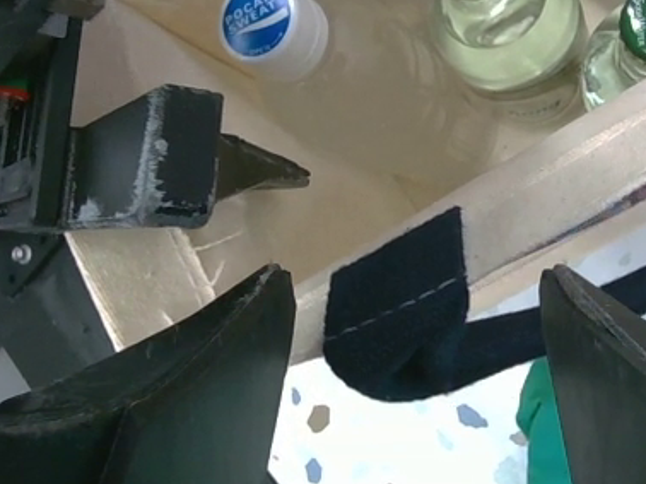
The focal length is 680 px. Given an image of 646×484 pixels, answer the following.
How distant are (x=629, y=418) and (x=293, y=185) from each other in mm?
137

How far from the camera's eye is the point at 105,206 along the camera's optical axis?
0.391ft

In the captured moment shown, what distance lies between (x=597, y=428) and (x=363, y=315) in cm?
6.0

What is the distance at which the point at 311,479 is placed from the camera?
0.429 metres

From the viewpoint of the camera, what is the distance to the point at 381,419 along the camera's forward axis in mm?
410

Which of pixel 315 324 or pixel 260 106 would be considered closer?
pixel 315 324

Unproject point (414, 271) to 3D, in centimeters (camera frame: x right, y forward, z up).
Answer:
(2.1, 14.9, -0.6)

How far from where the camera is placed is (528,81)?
28.5 centimetres

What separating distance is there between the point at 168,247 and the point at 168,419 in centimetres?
12.2

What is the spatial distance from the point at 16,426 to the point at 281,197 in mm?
180

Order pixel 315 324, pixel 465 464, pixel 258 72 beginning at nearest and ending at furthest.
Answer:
pixel 315 324, pixel 258 72, pixel 465 464

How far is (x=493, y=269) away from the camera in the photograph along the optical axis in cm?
14.3

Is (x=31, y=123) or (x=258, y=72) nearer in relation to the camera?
(x=31, y=123)

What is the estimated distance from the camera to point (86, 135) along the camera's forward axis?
0.135m

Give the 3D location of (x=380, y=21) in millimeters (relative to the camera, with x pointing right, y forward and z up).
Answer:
(21, 247, 83)

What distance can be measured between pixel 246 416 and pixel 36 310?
17.97 inches

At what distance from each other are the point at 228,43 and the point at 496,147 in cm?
20.5

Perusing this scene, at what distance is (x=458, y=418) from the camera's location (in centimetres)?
38.8

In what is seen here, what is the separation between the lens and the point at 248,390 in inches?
4.60

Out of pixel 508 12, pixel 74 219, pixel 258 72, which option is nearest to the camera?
pixel 74 219

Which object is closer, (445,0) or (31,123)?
(31,123)

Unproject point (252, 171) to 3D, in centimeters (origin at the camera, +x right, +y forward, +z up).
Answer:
(-1.8, 17.5, 1.8)

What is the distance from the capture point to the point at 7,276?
540 millimetres
